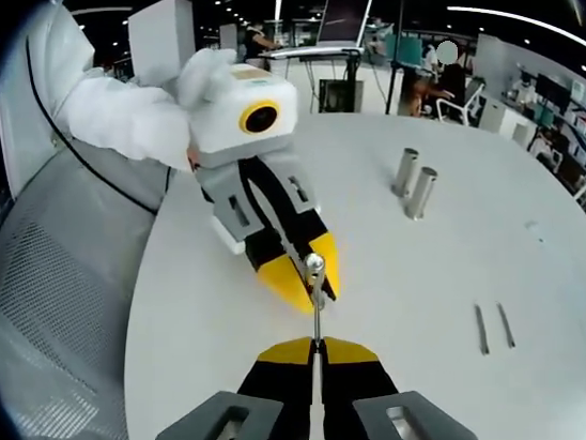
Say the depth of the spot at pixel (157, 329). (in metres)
approx. 0.16 m
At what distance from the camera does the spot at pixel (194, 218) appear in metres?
approx. 0.27 m
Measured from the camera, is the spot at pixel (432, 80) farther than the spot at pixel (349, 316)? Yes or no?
yes
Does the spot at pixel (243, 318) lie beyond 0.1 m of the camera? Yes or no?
yes
